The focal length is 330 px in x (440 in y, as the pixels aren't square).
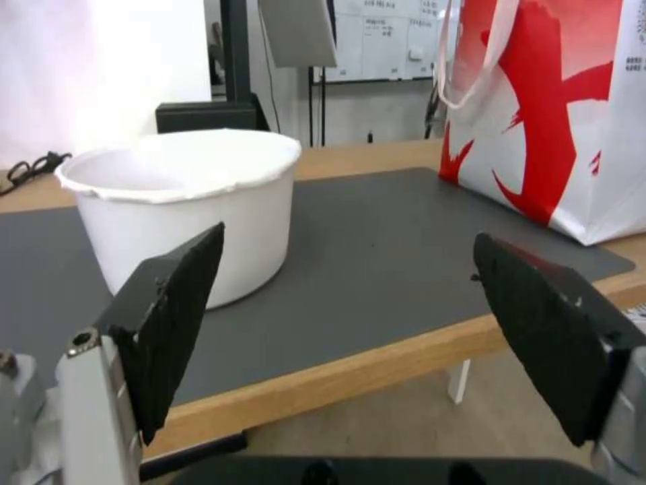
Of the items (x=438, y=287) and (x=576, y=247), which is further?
(x=576, y=247)

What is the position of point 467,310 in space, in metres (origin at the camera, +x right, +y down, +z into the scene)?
(0.137, 0.048, 0.307)

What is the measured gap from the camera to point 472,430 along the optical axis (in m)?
1.13

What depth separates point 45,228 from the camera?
43.8 centimetres

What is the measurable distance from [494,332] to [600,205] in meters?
0.22

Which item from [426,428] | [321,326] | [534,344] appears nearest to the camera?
[534,344]

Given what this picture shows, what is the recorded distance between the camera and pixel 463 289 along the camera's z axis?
0.33 m

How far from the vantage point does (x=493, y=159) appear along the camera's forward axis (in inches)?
18.89

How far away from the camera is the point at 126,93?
28.95 inches

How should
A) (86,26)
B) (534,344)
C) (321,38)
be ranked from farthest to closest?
(321,38), (86,26), (534,344)

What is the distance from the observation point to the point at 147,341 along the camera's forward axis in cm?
8.1

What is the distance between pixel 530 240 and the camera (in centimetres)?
41.5

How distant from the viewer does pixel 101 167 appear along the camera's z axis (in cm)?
35.9

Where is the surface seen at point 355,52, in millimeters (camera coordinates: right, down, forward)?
(297, -1282, 2927)

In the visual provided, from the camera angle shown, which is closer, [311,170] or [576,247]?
[576,247]

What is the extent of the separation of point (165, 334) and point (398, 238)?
362 millimetres

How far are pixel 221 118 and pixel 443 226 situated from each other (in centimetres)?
48.8

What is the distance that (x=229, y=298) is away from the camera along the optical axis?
0.31m

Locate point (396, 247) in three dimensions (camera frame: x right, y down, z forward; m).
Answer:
(0.090, 0.005, 0.402)

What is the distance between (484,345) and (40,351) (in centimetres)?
37.1

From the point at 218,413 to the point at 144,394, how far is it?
162 millimetres

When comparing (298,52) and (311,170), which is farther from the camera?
(298,52)

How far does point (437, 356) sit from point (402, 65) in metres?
3.18
